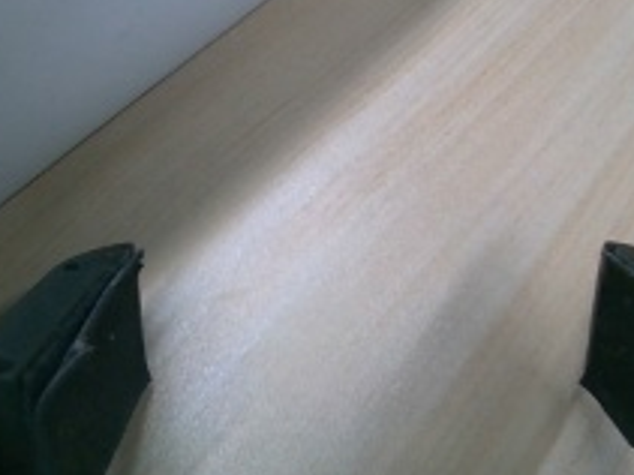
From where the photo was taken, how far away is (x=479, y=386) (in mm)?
110

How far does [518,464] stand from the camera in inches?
4.12

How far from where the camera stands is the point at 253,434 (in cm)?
10.1

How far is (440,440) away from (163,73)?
0.279ft

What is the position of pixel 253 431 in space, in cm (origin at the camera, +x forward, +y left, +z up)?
(10.2, 1.0, -3.0)

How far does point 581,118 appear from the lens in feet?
0.456

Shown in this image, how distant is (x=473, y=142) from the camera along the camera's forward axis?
0.133 m

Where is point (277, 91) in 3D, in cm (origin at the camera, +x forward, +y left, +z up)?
(13.2, 0.8, 2.9)

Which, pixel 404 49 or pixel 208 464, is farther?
pixel 404 49

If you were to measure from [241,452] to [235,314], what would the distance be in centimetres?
2.3

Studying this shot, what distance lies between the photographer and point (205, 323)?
10.8 cm

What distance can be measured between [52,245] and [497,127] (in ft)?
0.292

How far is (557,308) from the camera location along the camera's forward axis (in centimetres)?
11.8

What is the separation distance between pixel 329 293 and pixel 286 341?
0.012 metres

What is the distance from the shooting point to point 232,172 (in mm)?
122

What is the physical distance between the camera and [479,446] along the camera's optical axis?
0.105 m

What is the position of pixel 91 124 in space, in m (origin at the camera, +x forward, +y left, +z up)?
(0.119, 0.041, 0.021)

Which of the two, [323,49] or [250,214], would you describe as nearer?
[250,214]

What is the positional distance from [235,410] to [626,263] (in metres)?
0.061

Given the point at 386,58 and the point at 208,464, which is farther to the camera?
the point at 386,58

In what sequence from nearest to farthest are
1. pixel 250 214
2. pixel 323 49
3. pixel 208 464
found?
pixel 208 464, pixel 250 214, pixel 323 49

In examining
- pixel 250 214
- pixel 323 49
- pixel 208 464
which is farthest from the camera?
pixel 323 49

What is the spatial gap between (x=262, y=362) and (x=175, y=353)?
0.014m
